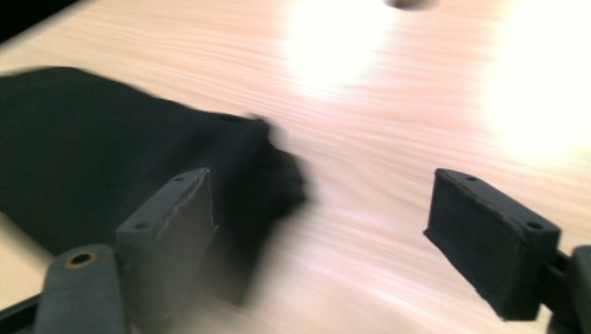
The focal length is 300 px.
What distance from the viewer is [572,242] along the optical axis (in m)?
0.158

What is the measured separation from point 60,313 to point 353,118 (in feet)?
0.729

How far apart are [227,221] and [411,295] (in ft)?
0.372

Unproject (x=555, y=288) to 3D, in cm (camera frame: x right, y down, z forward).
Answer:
(5.5, 2.6, 6.3)

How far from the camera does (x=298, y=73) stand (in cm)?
29.6

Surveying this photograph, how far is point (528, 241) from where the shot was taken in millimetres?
65

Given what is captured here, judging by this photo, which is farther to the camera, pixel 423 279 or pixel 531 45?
pixel 531 45

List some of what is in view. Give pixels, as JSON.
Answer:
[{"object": "cloth", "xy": [119, 159]}]

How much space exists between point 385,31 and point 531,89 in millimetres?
148

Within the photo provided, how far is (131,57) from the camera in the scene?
38.1 centimetres

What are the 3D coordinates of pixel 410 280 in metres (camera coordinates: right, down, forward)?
(0.062, 0.061, 0.161)

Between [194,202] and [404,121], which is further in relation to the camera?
[404,121]

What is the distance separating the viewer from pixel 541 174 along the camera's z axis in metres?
0.185

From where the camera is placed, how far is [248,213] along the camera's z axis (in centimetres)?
19.8

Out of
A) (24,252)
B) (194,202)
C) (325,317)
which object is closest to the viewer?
(194,202)

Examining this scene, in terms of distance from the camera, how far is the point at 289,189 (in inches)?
8.21

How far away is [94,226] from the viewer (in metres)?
0.188

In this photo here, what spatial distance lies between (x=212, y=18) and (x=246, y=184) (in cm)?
30.7
